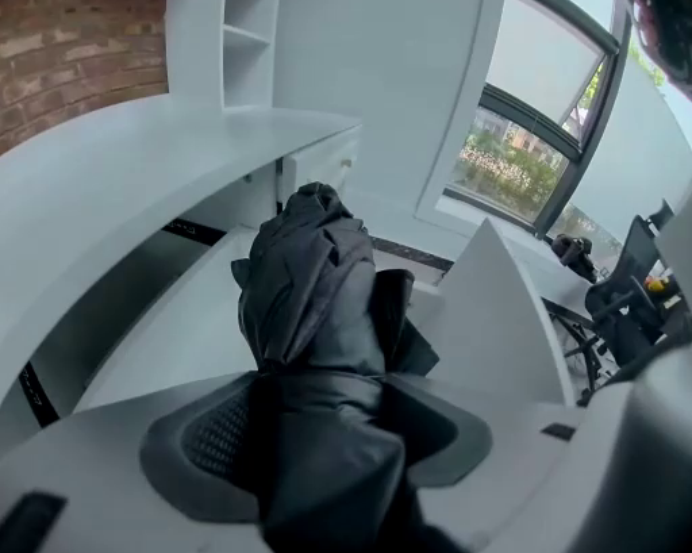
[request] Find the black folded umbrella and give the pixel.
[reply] (311, 285)
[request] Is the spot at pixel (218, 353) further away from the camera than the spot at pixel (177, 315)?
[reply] yes
